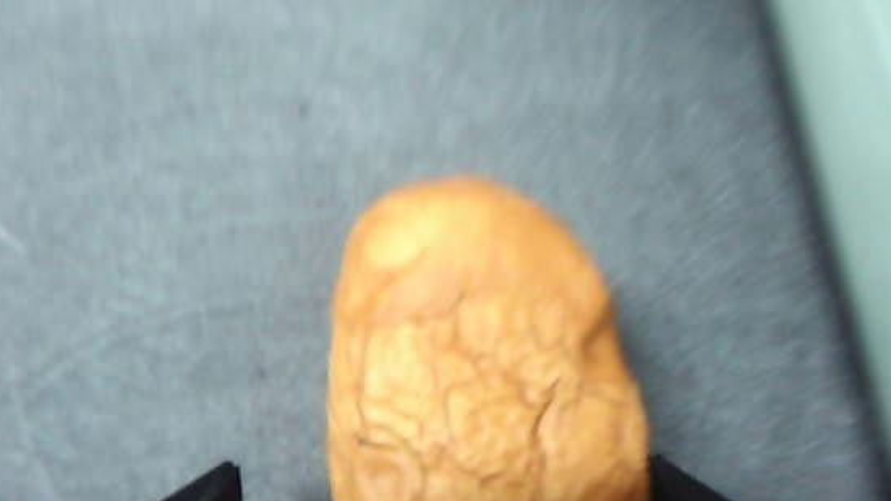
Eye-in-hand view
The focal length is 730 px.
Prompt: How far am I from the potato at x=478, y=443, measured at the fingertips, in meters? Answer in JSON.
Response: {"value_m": 0.024}

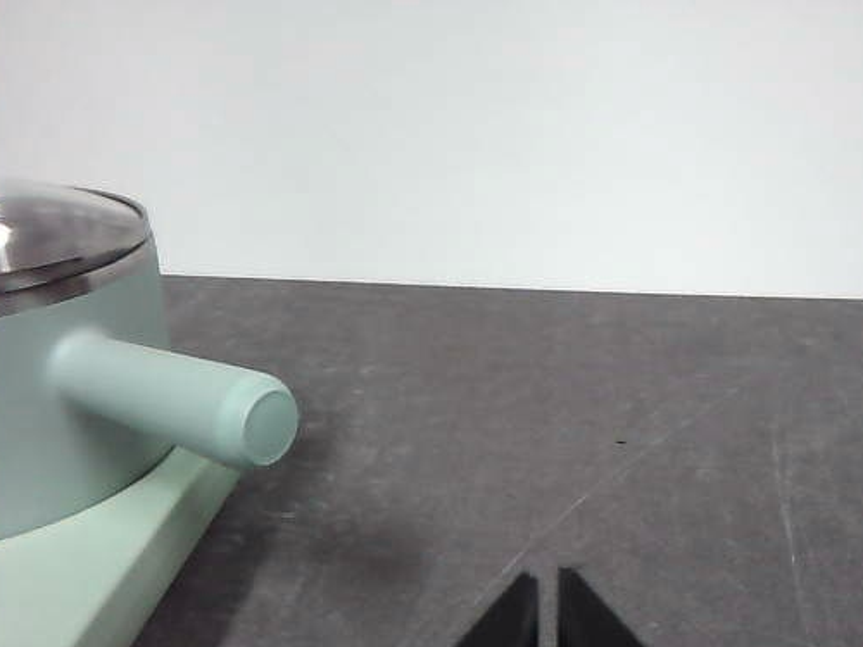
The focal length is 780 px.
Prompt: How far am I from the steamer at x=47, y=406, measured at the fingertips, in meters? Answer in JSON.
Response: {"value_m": 0.223}

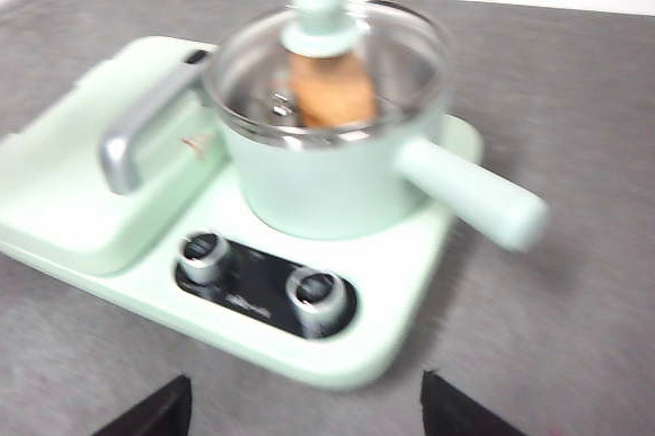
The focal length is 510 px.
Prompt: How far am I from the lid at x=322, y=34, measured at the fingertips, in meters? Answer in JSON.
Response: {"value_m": 0.245}

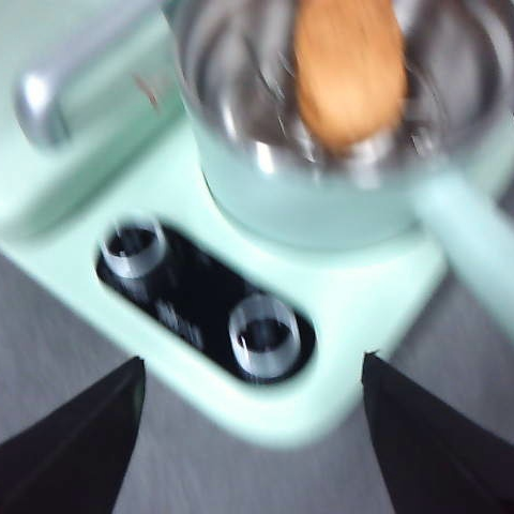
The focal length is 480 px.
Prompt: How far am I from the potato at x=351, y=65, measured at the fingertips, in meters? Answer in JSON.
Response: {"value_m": 0.149}

